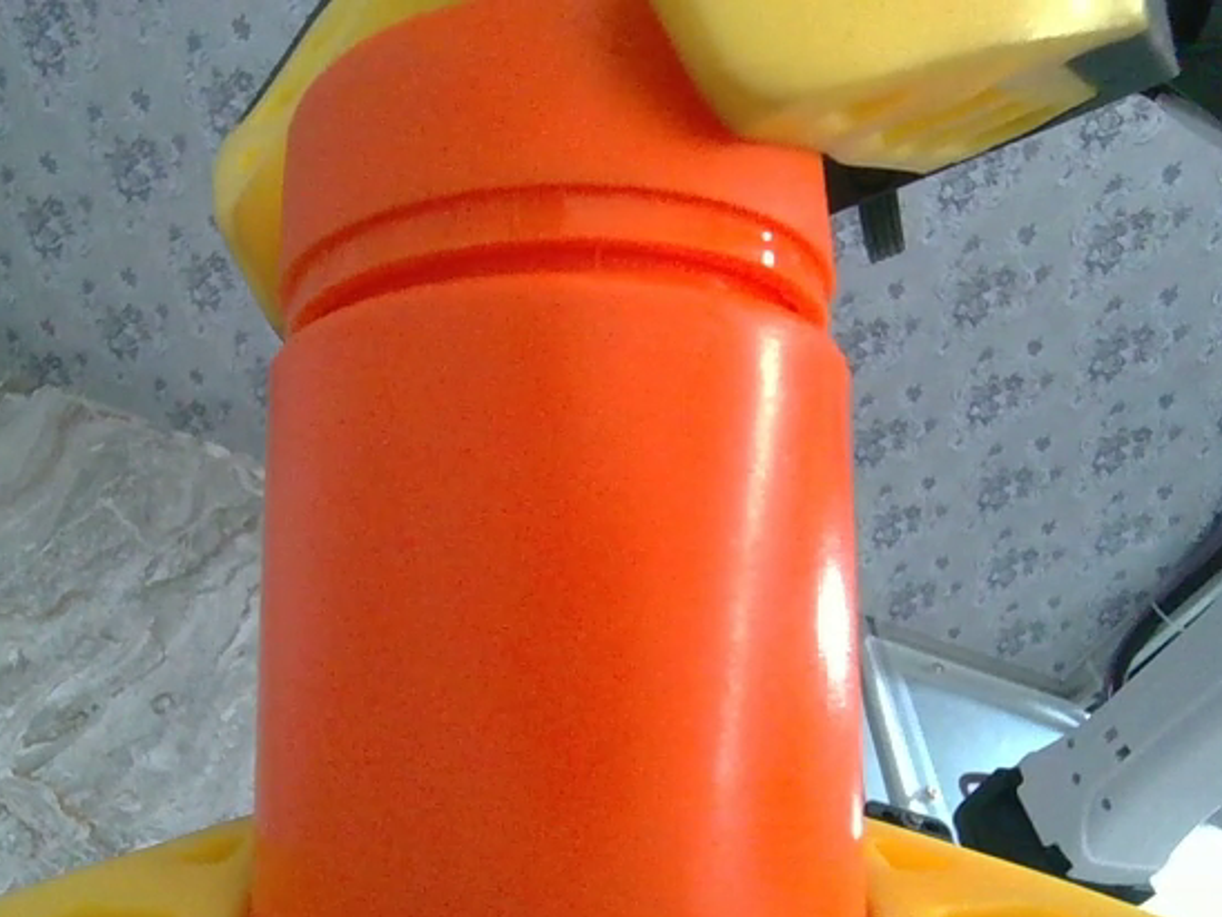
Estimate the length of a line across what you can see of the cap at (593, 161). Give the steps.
Real size: about 4.2 cm
Edges: (292, 163), (821, 161)
Size in pixels = sqrt((821 - 292)^2 + (163 - 161)^2) = 529 px
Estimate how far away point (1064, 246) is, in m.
0.589
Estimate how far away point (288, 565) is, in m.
0.064
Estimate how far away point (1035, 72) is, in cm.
6.9
